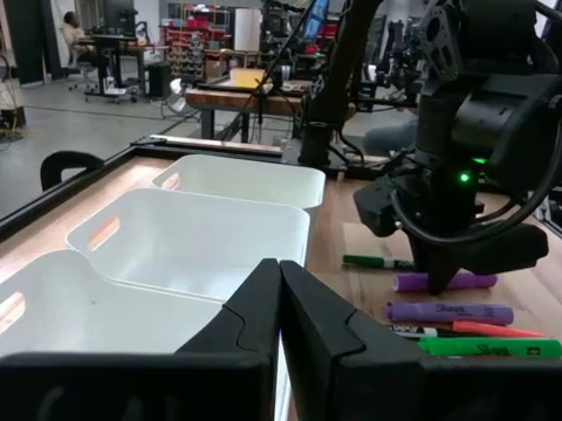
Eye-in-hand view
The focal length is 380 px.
If the gripper swept sideways toward the red marker at (463, 326), which of its sides, left or right, would the gripper reach last, as seen from the camera?
Right

Suppose the robot wants the purple marker at (403, 311) to leave its view as fast as possible. Should it rotate the camera left or right?
Left

